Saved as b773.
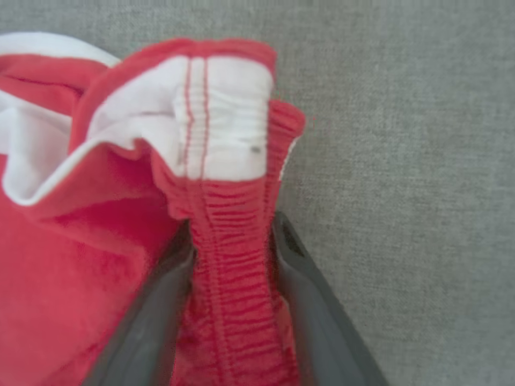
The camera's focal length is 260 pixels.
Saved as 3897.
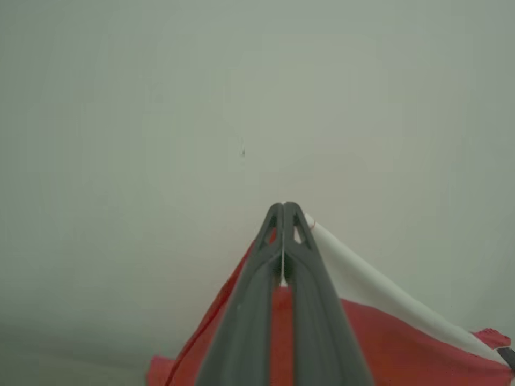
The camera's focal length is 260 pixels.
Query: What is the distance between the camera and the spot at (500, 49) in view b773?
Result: 84 millimetres.
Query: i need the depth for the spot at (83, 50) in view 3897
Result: The camera is 299 millimetres from the spot at (83, 50) in view 3897.
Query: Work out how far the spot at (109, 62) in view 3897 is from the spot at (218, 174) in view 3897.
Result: 175 millimetres or so.
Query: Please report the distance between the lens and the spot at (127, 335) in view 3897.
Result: Looks like 380 millimetres.
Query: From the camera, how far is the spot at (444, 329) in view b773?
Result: Roughly 92 millimetres from the viewpoint.
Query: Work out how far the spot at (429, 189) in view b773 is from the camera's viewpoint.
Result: Estimated at 89 millimetres.
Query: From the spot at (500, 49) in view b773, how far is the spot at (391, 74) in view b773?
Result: 34 millimetres
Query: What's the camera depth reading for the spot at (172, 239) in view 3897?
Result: The spot at (172, 239) in view 3897 sits about 366 millimetres away.
